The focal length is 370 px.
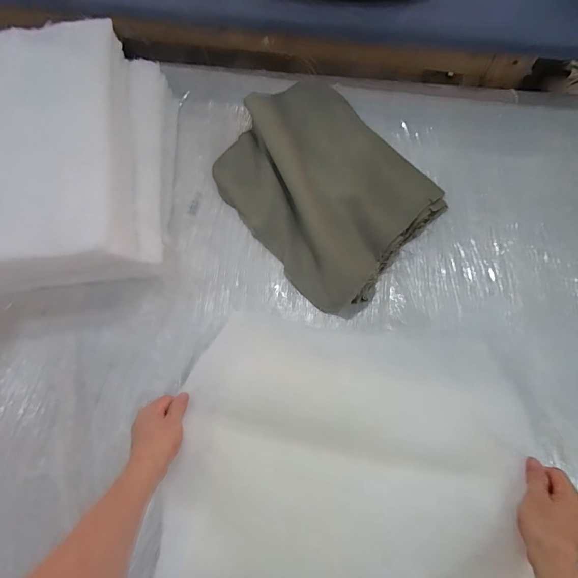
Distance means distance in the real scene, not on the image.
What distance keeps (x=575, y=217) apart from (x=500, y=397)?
43.7cm

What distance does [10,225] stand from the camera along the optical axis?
0.67m

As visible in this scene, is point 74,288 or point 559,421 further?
point 74,288

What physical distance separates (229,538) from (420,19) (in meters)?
1.14

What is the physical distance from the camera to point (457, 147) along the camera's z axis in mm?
845

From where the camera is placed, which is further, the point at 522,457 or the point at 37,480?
the point at 37,480

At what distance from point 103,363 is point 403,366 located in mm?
565

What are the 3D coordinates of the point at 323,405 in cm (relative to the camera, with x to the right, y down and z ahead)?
(6.0, 20.0, 64.1)

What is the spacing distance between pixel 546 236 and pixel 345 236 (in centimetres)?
41.5

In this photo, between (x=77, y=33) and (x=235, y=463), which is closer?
(x=235, y=463)

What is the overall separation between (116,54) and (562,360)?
1078mm

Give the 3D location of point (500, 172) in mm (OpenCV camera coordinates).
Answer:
(457, -251, 805)

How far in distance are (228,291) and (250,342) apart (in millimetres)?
128

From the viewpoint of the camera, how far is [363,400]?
0.65 metres

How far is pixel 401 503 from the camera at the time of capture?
1.855 ft

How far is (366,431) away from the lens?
617 mm

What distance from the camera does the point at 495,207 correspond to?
789 mm

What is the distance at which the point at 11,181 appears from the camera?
0.68 m

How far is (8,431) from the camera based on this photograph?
0.67 meters

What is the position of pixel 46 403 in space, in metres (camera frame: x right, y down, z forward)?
(-0.450, 0.213, 0.693)

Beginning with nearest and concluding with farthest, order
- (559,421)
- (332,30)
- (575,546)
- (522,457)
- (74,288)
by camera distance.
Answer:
(575,546) < (522,457) < (559,421) < (74,288) < (332,30)

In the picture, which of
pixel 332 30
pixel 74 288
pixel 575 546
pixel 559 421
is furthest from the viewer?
pixel 332 30

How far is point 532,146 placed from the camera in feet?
2.68
